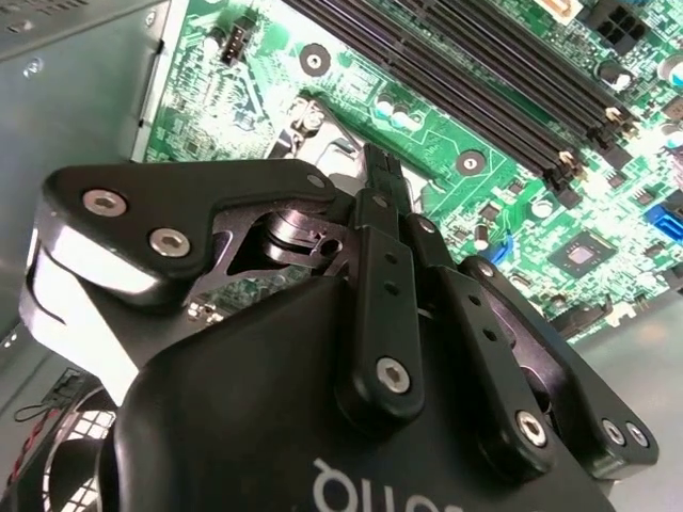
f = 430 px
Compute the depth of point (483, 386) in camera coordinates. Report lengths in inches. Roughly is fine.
That's 3 inches.
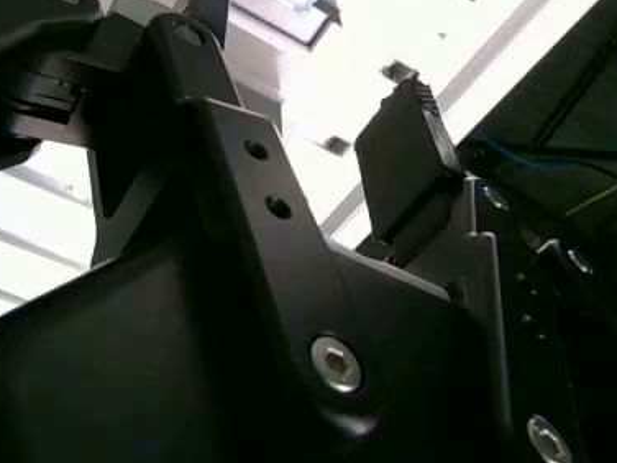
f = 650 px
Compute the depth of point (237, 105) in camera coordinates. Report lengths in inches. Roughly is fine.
That's 4 inches.
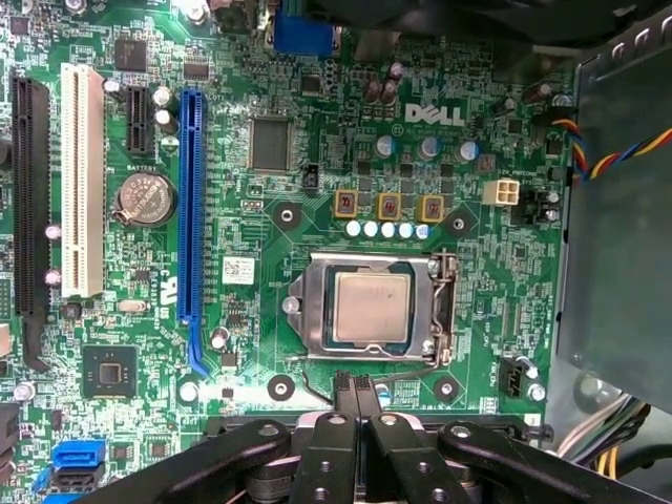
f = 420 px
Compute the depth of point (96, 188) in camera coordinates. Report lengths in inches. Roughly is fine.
That's 6 inches.
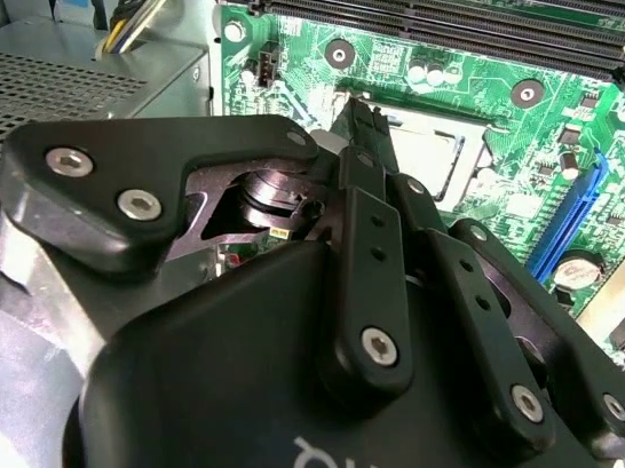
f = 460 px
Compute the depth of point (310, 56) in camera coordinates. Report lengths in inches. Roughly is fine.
That's 7 inches.
